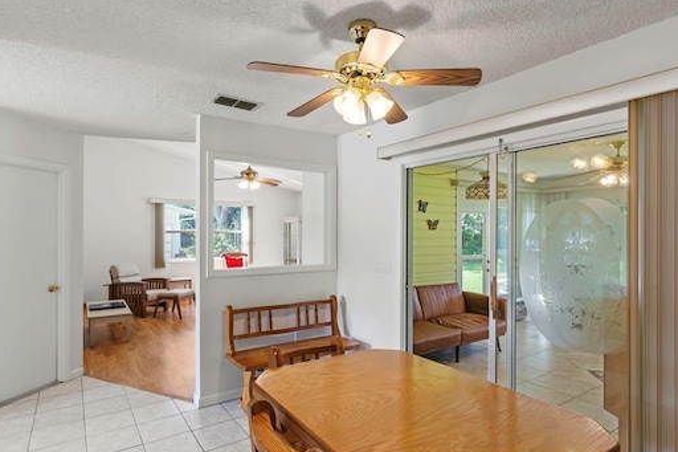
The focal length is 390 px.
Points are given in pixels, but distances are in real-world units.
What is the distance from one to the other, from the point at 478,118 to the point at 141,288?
19.4 feet

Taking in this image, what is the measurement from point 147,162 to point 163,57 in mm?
6330

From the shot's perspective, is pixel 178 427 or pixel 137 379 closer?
pixel 178 427

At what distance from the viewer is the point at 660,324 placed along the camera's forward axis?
1823 mm

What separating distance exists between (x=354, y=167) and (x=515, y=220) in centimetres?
164

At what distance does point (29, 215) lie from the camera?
3269 millimetres

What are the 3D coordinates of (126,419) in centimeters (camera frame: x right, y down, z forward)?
(-163, 148, 283)

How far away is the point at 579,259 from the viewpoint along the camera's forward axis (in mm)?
2237

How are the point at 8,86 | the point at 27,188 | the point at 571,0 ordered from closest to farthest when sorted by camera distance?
the point at 571,0 < the point at 8,86 < the point at 27,188

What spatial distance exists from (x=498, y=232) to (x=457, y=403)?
1.41 metres

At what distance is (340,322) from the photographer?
386 centimetres

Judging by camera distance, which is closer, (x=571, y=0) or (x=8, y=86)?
(x=571, y=0)

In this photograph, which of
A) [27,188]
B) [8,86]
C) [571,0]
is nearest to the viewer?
[571,0]

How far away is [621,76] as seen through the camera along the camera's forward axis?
6.58 feet

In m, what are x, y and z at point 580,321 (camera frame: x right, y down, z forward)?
(1.36, 0.54, 2.23)

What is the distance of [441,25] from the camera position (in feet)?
6.09

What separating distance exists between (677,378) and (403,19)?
2.02 meters

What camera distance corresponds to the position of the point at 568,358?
2331mm

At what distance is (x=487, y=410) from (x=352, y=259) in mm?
2331

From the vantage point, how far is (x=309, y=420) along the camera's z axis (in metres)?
1.35

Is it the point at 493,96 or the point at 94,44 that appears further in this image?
the point at 493,96

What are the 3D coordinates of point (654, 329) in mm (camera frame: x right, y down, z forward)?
(1453, 479, 1837)

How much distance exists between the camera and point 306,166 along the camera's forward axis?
3.70m
